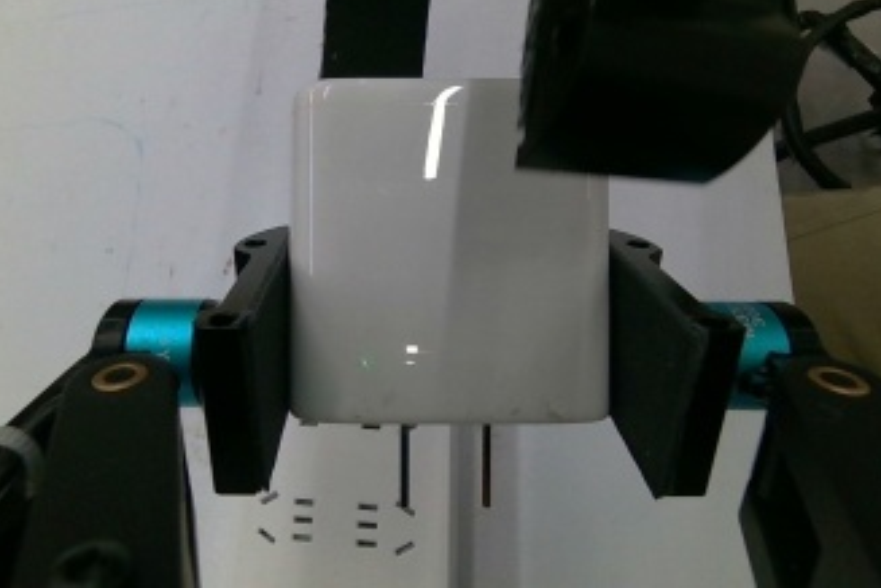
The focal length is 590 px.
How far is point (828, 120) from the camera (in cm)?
85.2
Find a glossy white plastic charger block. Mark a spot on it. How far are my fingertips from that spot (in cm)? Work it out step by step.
Where the fingertips would meet: at (438, 303), depth: about 11.4 cm
Glossy white plastic charger block: at (448, 244), depth: about 7.3 cm
Forward = object depth - fingertip depth = 7.3 - 11.4 = -4.1 cm
Right of the fingertips: about -0.2 cm
Down from the fingertips: about -1.0 cm
Total distance = sqrt(forward^2 + right^2 + down^2) = sqrt((-4.1)^2 + (-0.2)^2 + (-1.0)^2) = 4.2 cm
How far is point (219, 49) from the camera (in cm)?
31.7
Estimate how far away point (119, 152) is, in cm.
31.4
